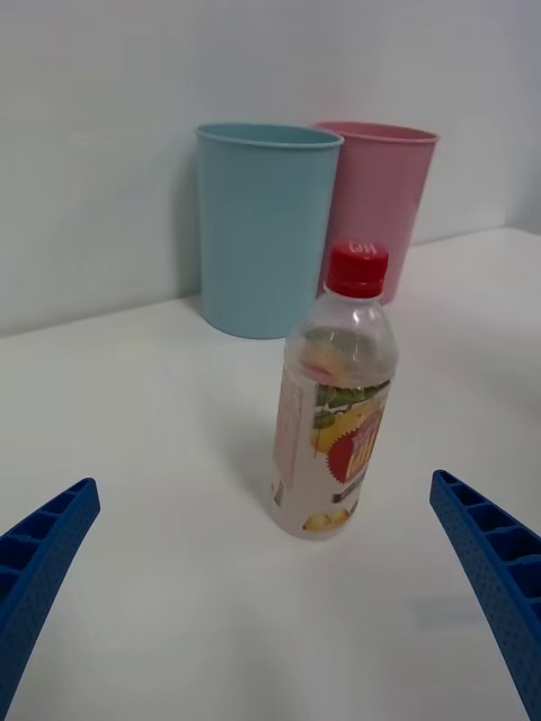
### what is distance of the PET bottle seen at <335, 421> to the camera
26.1 centimeters

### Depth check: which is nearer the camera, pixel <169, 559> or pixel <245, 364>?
pixel <169, 559>

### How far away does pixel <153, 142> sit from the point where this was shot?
50.1 centimeters

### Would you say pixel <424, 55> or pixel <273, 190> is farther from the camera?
pixel <424, 55>

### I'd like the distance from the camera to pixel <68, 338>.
52.5 centimeters

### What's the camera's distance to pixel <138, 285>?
58.1 centimeters

